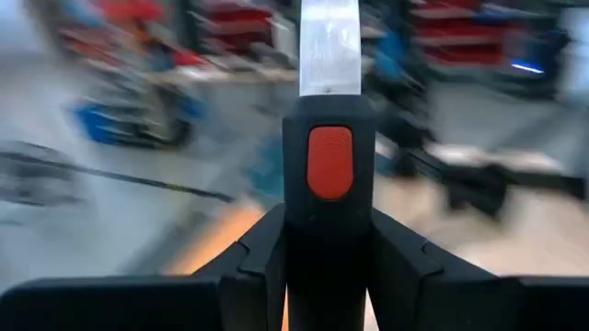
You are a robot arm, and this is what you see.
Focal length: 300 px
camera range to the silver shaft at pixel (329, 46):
0.1 m
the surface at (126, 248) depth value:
1.9 m
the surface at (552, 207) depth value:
0.6 m
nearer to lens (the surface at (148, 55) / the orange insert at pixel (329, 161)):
the orange insert at pixel (329, 161)
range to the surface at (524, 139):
2.5 m
